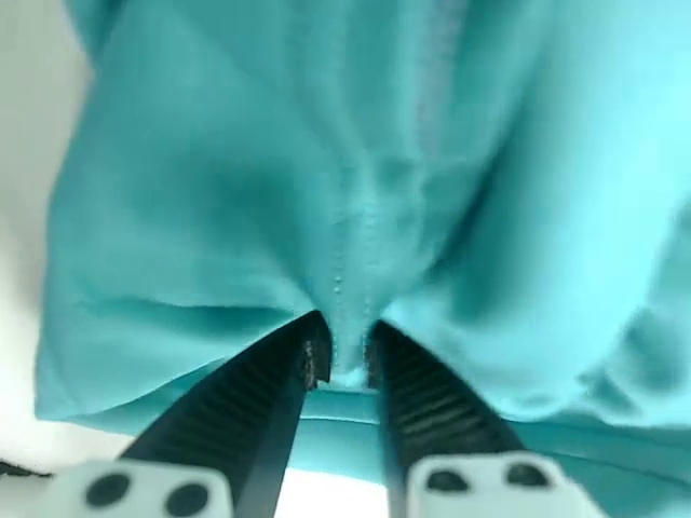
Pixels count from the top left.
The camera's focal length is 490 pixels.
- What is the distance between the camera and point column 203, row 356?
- It's about 13.9 cm away.
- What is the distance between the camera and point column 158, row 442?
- It's about 8.5 cm away.
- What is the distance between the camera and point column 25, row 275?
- It's about 13.9 cm away.
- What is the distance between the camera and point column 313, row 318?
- It's about 12.5 cm away.
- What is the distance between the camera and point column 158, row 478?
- It's about 7.4 cm away.
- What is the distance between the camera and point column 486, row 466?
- It's about 7.8 cm away.
